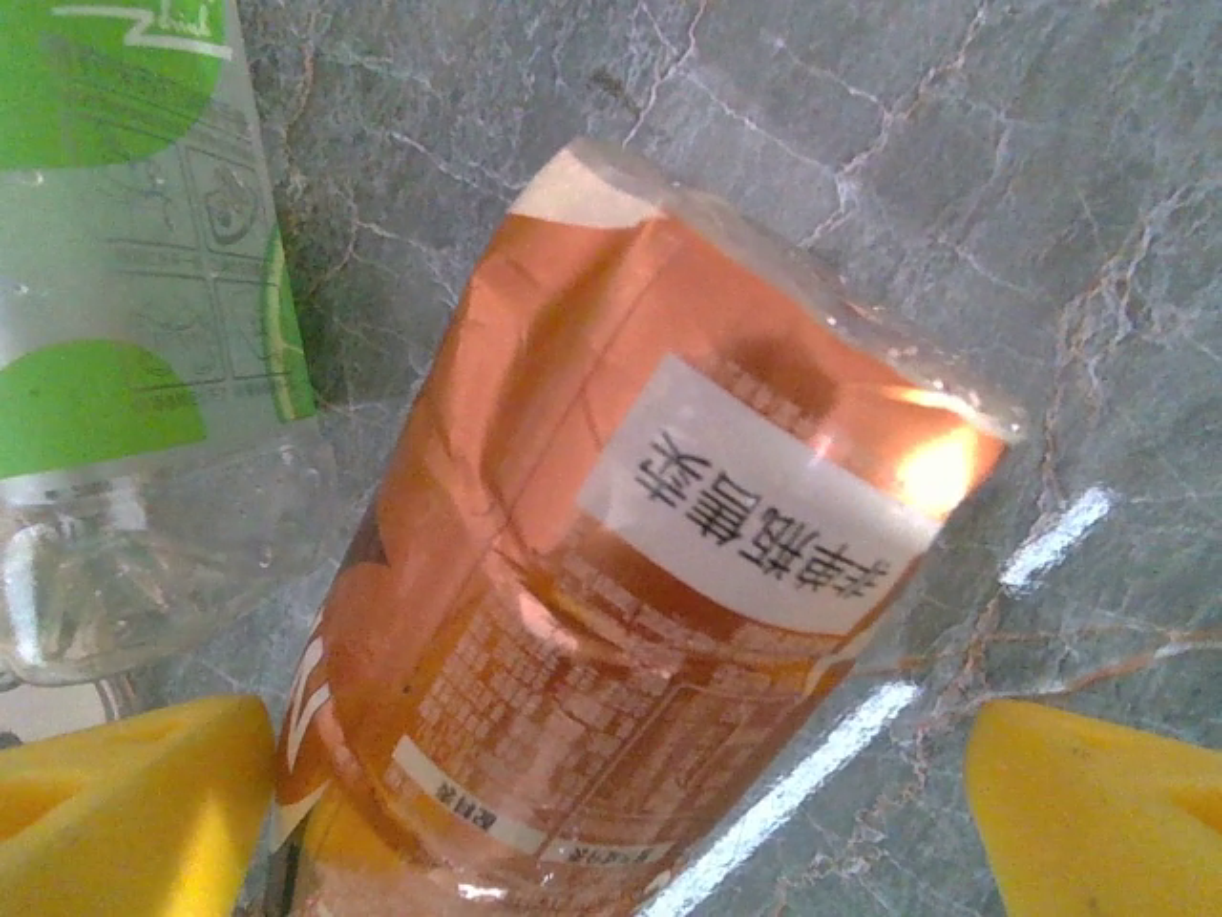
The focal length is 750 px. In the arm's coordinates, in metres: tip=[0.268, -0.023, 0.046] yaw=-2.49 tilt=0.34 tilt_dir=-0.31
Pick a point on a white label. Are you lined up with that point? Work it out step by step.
White label: pixel (722, 497)
Going straight down, the gripper lands at: (621, 733)
Offset right in the image ≈ 0.014 m
Offset up in the image ≈ 0.037 m
Image right, in the arm's axes = (cos(yaw), sin(yaw)) = (cos(-2.49), sin(-2.49)) = (-0.795, -0.606)
Image up, in the arm's axes = (-sin(yaw), cos(yaw)) = (0.606, -0.795)
Move = offset right × image right + offset up × image up = 0.014 × (-0.795, -0.606) + 0.037 × (0.606, -0.795) = (0.011, -0.038) m
New position = tip + move = (0.268, -0.023) + (0.011, -0.038) = (0.279, -0.061) m
Distance to move = √(0.011² + (-0.038)²) = 0.040 m
Lined up (within 0.02 m)? 0.040 ≥ 0.02, so no
